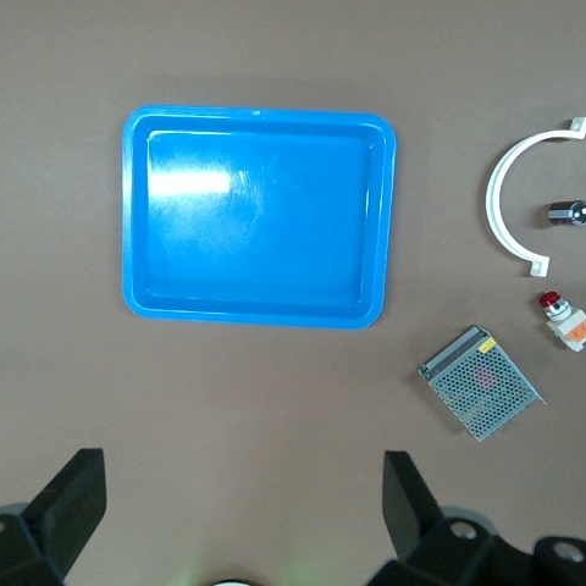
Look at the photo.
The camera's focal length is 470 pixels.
- Assuming the camera doesn't move, which way should the capacitor at column 564, row 213 be pushed sideways so it sits in the horizontal centre of the image? Return JSON.
- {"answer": "left"}
- If the robot picked up the capacitor at column 564, row 213, which horizontal direction would it need to carry it to reach the blue tray at column 258, row 208? Return JSON.
- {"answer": "left"}
- Is the blue tray at column 258, row 208 too wide for a 7.1 in grip? Return JSON.
- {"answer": true}
